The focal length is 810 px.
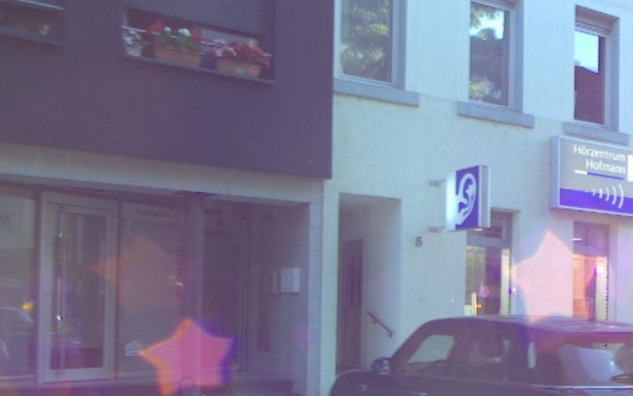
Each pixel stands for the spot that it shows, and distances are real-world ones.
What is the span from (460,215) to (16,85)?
556 centimetres

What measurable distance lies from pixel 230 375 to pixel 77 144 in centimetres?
397

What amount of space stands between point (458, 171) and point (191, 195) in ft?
11.7

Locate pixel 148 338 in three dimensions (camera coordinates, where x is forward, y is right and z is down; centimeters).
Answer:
(1167, -236, 193)

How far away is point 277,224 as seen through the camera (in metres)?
11.7

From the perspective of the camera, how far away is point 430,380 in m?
5.88

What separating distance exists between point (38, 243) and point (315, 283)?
3.45 m

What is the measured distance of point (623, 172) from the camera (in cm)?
1341

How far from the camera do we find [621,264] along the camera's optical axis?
13407mm

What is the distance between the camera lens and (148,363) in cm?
1156

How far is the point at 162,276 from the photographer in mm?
11944

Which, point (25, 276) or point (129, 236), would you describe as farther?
point (129, 236)

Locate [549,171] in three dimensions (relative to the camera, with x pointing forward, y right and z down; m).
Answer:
(12.72, 3.73, -0.43)

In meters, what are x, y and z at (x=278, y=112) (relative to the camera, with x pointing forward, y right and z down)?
(10.69, -0.45, -1.04)

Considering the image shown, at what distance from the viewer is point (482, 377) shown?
17.6 ft

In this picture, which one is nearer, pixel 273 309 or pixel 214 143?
pixel 214 143

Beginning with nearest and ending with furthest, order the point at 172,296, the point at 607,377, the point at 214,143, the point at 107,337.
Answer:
the point at 607,377 < the point at 214,143 < the point at 107,337 < the point at 172,296

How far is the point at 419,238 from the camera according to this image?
1173 centimetres

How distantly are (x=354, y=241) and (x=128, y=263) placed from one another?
359 centimetres

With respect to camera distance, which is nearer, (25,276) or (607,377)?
(607,377)

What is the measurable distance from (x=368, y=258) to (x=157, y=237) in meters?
3.07

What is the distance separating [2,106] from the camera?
934cm

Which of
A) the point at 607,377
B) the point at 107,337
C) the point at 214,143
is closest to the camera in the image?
the point at 607,377
